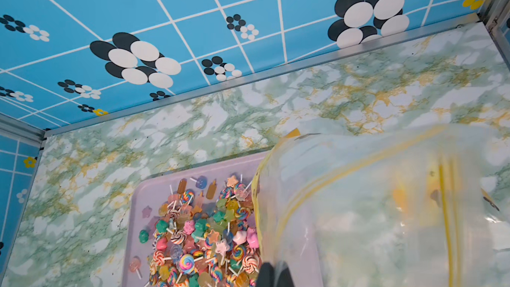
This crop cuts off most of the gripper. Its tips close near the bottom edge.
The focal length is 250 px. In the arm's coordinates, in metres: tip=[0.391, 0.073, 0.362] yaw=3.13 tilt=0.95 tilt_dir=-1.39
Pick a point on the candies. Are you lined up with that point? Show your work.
Candies: pixel (203, 245)
Spot straight below the gripper: (325, 270)
Error right in the picture ≈ -0.193 m
Error up in the picture ≈ 0.034 m
Picture right, in the arm's axes = (cos(yaw), sin(yaw)) = (cos(3.13), sin(3.13)) = (-1.000, 0.012)
Picture up, in the arm's axes = (-sin(yaw), cos(yaw)) = (-0.012, -1.000)
Move = error right * picture right + error up * picture up = -0.193 * (-1.000, 0.012) + 0.034 * (-0.012, -1.000) = (0.193, -0.036) m
Goal = tip + move = (0.391, 0.073) + (0.193, -0.036) = (0.584, 0.037) m
Distance to move = sqrt(0.193^2 + (-0.036)^2) = 0.196 m
Lined up (within 0.02 m)? 0.196 >= 0.02, so no
